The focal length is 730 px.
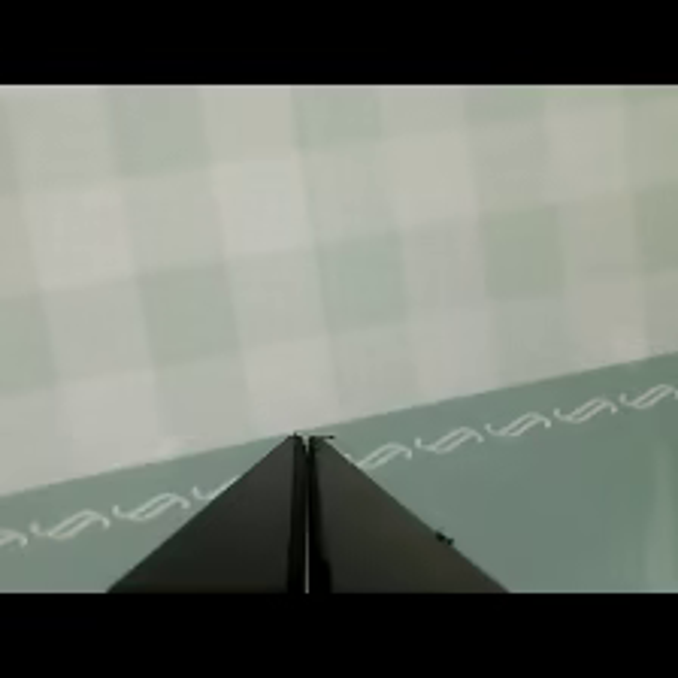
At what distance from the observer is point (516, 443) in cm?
35.1

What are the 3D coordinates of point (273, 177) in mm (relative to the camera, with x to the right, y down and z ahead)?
(-19, -77, 323)

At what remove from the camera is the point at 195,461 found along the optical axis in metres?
0.33

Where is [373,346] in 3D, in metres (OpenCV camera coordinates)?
(0.027, -0.002, 0.337)

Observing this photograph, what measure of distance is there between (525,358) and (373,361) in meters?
0.07

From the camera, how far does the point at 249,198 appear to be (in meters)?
0.32

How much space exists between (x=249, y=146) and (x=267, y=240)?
1.64 inches

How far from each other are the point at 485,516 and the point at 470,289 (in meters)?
0.11

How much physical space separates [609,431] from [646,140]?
0.14 m

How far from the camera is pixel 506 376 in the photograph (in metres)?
0.35

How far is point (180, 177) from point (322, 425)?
127 mm

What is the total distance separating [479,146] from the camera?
0.34 m

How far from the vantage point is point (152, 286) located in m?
0.32

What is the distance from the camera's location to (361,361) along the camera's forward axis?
1.103 ft

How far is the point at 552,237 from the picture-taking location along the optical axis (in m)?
0.35

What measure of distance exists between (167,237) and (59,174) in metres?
0.05

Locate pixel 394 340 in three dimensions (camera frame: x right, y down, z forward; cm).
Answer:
(3.7, -0.5, 33.8)

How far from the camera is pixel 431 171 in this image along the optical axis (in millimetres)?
335
